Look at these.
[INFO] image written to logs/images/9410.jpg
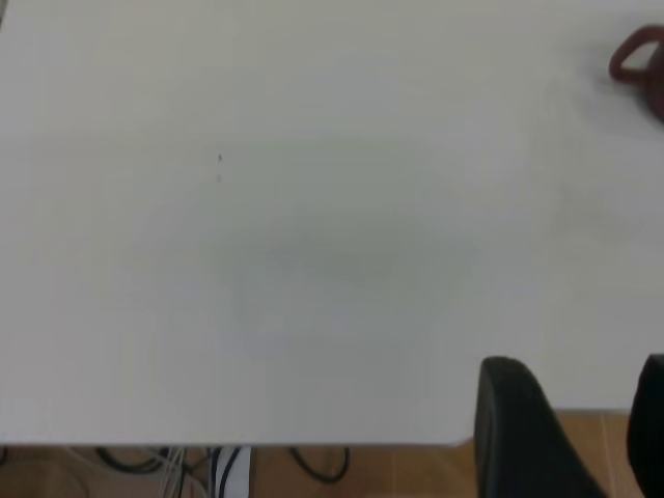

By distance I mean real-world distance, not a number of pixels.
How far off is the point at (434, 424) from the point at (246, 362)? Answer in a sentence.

I'd say 140 mm.

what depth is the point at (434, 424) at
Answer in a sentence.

The point at (434, 424) sits about 442 mm away.

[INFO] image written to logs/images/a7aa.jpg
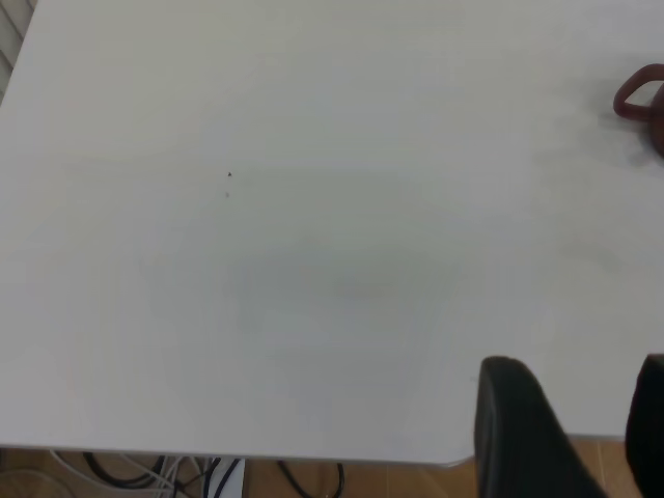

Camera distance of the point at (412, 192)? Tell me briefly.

Estimated at 529 mm.

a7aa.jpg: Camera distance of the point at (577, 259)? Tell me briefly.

Approximately 503 mm.

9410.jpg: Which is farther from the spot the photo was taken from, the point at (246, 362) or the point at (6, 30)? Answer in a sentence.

The farther one is the point at (6, 30).

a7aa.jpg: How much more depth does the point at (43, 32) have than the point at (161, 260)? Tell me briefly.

Looks like 102 mm.

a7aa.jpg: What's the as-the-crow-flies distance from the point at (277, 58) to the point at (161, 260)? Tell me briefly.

Just about 224 mm.

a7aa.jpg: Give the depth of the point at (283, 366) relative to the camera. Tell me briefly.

464 mm.

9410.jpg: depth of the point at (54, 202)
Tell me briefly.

511 mm.

